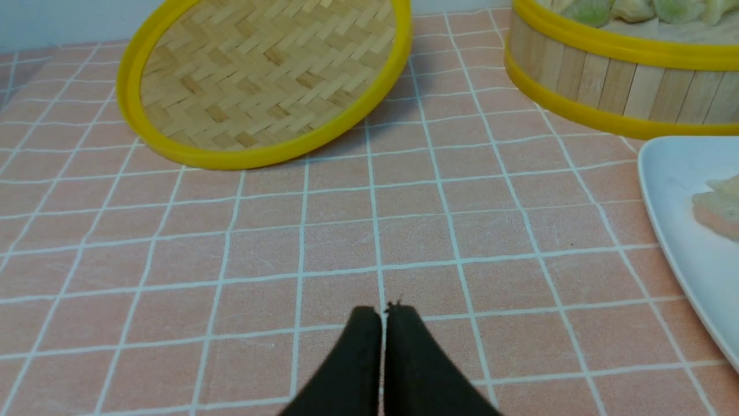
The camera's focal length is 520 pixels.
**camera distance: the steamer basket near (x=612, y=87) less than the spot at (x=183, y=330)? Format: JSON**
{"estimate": false}

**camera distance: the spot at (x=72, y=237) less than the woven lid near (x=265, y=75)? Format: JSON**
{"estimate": true}

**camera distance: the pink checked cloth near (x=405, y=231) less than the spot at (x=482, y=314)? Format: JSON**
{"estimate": false}

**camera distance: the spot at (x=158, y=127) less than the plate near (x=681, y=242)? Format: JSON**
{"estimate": false}

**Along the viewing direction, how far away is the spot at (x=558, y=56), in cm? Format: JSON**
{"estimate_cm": 39.7}

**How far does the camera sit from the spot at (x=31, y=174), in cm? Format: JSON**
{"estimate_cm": 39.9}

